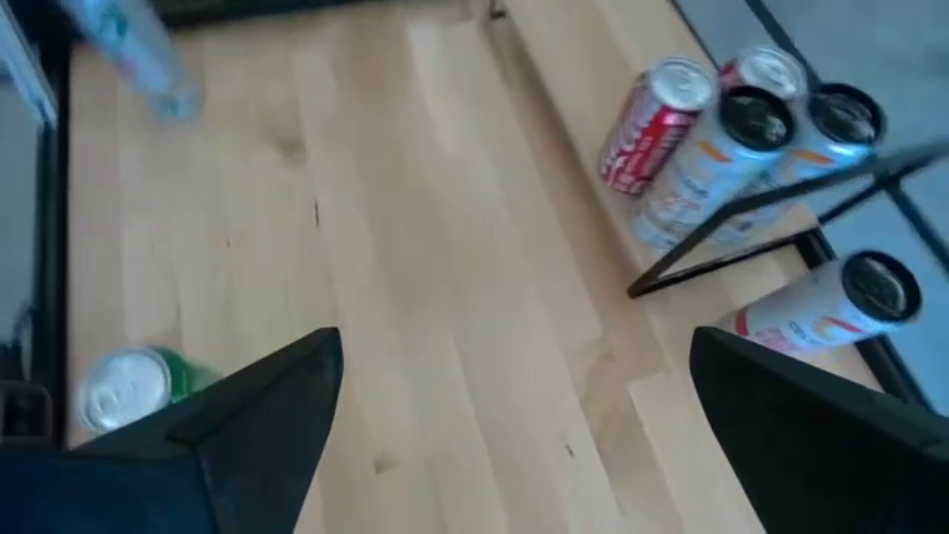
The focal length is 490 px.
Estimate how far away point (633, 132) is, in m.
0.40
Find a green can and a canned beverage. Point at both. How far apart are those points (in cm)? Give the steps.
Green can: pixel (143, 378), depth ≈ 30.2 cm
Canned beverage: pixel (673, 89), depth ≈ 36.7 cm
Difference across the image ≈ 41.5 cm
Depth difference = 36.7 − 30.2 = 6.5 cm
Straight-line distance = √(difference across the image² + depth difference²) = √(41.5² + 6.5²) = 42.0 cm
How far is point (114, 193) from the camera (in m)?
0.48
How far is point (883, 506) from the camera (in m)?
0.06
